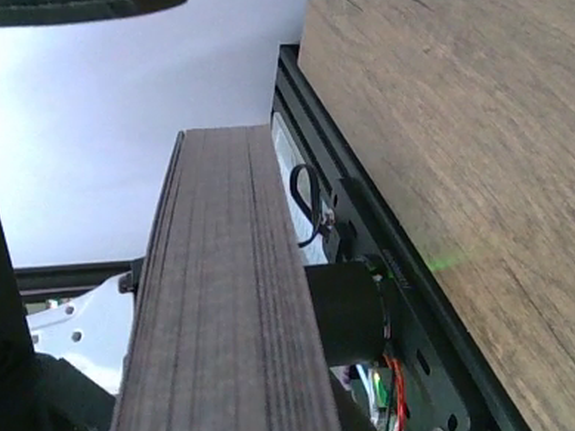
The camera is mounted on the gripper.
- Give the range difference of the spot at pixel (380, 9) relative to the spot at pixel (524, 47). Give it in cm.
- 11.8 cm
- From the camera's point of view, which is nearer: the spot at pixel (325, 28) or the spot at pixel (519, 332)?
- the spot at pixel (519, 332)
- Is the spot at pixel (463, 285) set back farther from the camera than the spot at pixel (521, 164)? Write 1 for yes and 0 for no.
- 1
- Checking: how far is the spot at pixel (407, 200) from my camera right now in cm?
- 34.4 cm
